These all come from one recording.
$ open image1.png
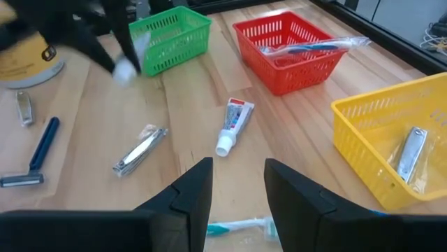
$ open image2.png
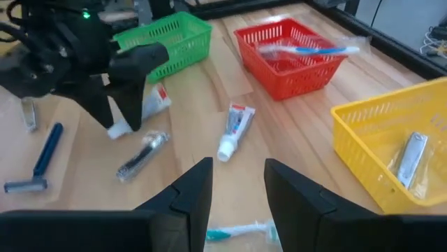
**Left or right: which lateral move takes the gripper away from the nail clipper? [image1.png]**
right

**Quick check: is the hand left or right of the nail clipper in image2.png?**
left

